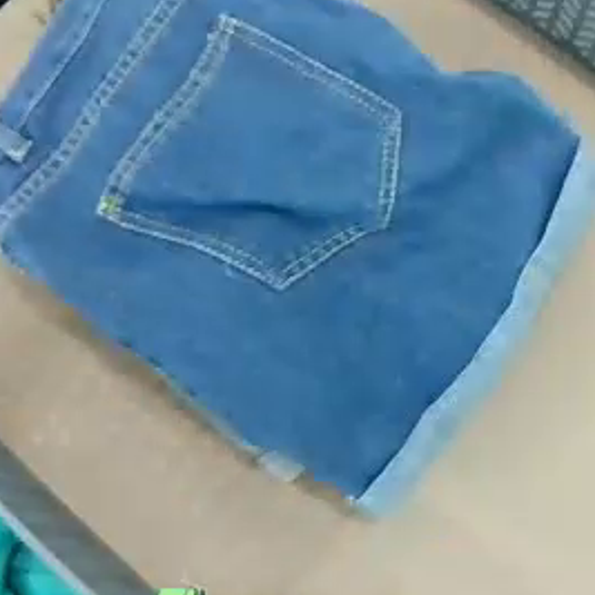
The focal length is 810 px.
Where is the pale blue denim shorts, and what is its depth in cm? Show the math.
Pixel: (324, 226)
Edges: (165, 375), (385, 21)
Size in pixels = √((385 − 165)² + (375 − 21)²) = 417 px
Physical size ≈ 21.3 cm
Depth = focal length × physical size ÷ size in pixels = 810 × 21.3 ÷ 417 = 41.4 cm
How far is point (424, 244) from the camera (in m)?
0.420
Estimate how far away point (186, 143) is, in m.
0.396
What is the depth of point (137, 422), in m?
0.464
